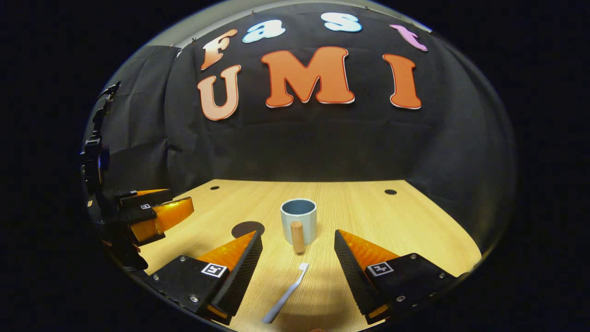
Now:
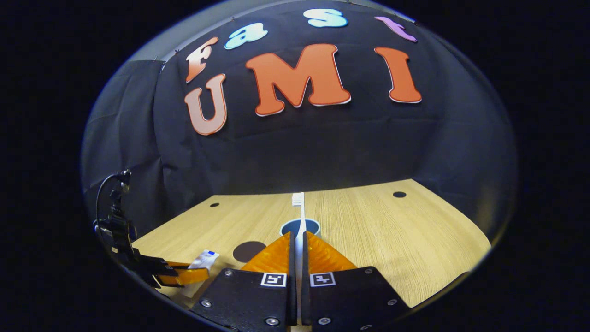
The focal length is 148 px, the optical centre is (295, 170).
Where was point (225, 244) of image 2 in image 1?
[225, 223]
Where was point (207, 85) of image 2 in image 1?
[222, 74]
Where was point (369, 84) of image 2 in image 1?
[374, 88]
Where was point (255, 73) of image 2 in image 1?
[269, 67]
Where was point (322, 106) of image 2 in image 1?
[327, 103]
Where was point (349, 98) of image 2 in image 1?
[353, 99]
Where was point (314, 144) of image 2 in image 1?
[316, 137]
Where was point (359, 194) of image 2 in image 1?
[353, 187]
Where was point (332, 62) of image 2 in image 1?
[342, 65]
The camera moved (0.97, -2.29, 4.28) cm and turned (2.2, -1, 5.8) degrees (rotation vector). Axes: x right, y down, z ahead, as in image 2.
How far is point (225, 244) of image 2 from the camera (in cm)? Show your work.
Same point in image 1: (225, 223)
Lens distortion: too large to triangulate
Depth by eye ≈ 31.9 cm
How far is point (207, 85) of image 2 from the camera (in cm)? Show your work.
Same point in image 1: (222, 74)
Lens distortion: too large to triangulate
Depth by eye ≈ 47.7 cm
